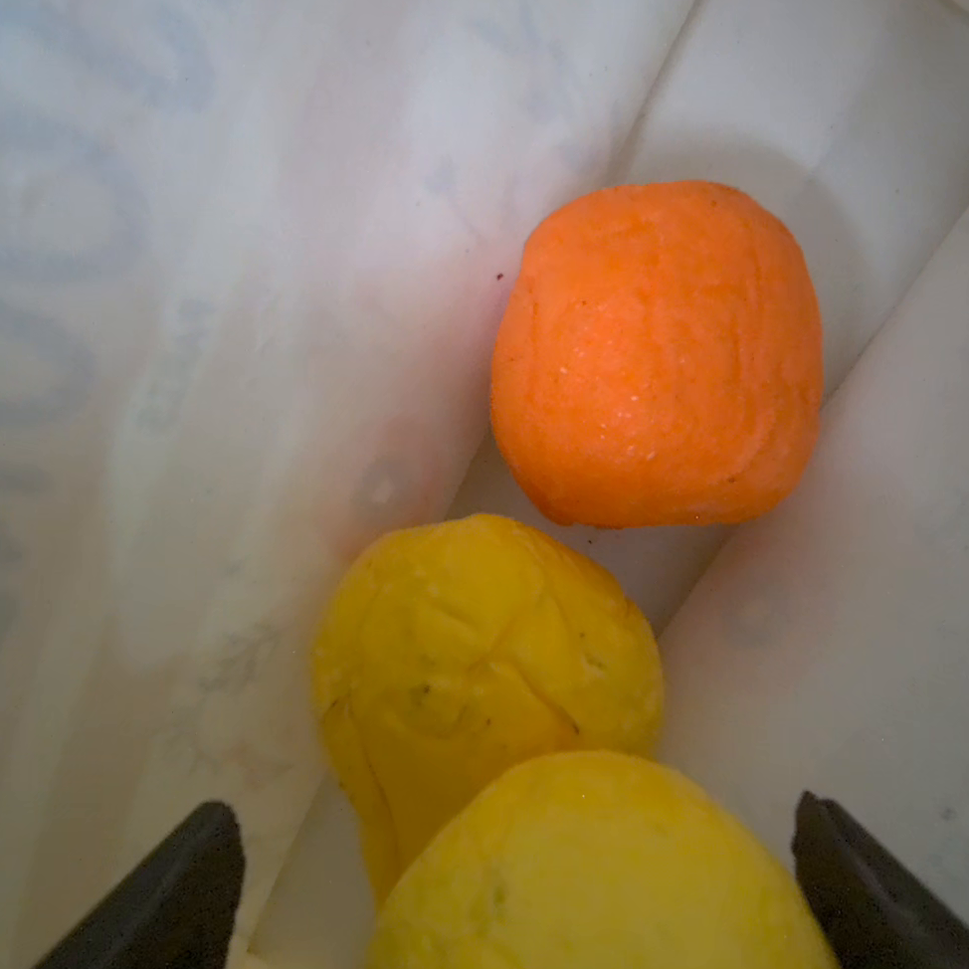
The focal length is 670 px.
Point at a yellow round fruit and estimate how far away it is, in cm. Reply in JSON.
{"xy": [593, 926], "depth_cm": 6.9}
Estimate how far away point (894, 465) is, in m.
0.139
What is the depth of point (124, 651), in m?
0.110
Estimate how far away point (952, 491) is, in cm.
13.0
